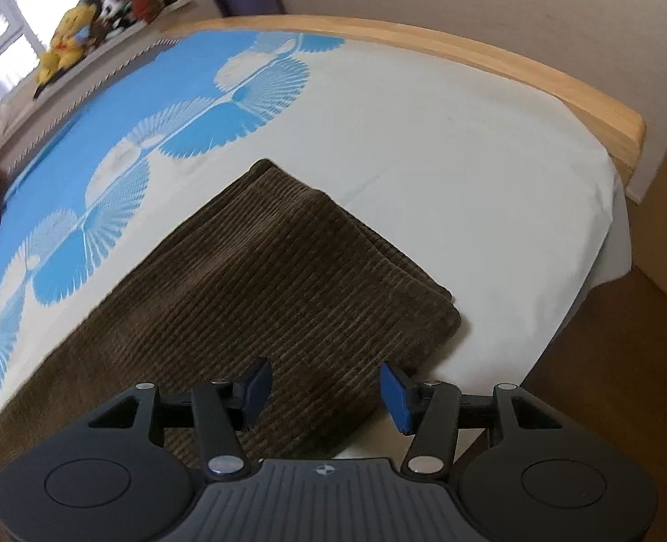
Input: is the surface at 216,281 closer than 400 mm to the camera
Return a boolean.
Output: true
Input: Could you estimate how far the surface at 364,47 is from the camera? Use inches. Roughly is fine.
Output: 17 in
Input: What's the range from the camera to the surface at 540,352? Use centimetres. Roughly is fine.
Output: 19 cm
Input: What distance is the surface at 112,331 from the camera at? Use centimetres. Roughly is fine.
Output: 27 cm
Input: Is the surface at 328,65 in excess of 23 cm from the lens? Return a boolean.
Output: true
